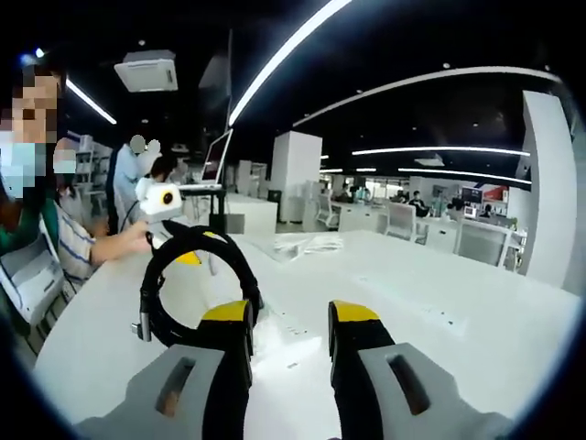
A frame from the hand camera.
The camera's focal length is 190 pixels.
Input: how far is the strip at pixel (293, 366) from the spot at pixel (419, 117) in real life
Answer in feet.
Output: 13.8 feet
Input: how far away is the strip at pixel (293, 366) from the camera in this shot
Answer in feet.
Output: 0.6 feet
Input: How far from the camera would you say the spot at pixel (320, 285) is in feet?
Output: 1.3 feet
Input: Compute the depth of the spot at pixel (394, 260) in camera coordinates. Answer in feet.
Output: 1.9 feet
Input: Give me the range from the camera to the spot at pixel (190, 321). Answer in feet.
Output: 0.7 feet
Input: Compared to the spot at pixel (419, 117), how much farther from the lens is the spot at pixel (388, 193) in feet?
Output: 6.8 feet
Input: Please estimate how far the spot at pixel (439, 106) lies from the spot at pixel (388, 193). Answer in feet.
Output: 9.7 feet
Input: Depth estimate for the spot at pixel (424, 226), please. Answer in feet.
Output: 6.4 feet
